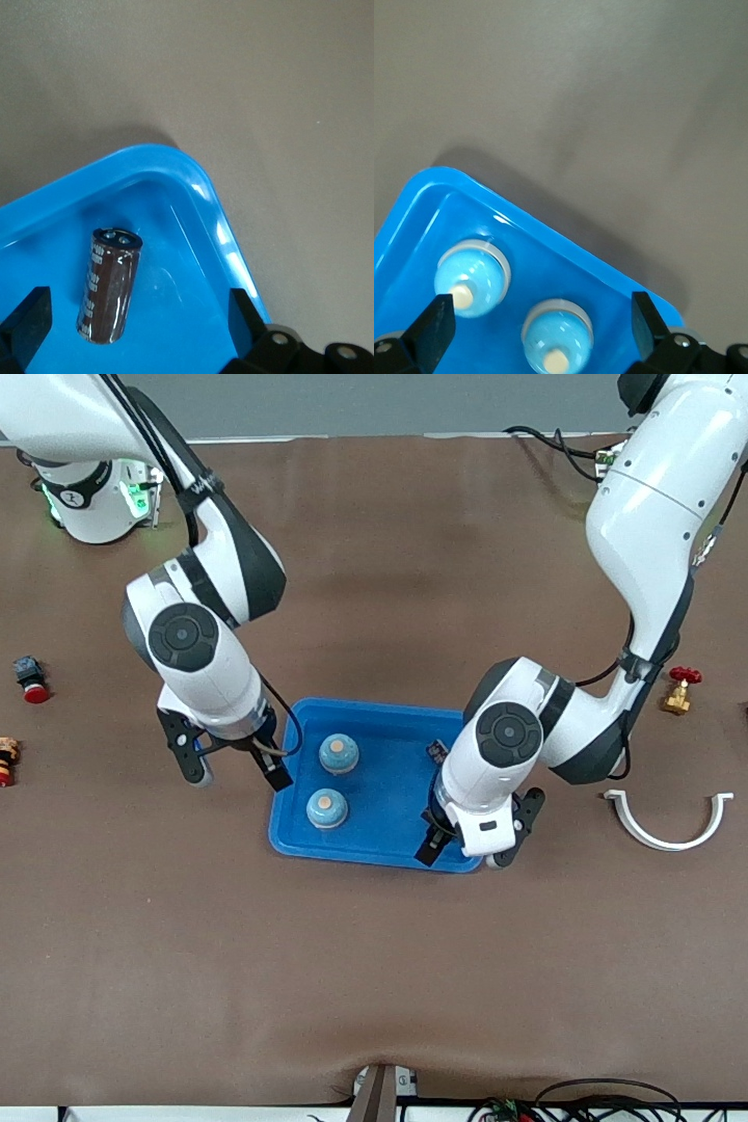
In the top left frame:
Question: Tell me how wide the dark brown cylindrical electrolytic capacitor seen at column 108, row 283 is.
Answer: About 2.6 cm.

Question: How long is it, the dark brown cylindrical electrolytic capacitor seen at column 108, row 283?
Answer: Roughly 6.6 cm.

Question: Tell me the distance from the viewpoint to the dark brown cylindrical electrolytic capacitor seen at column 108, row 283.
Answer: Roughly 15.9 cm from the viewpoint.

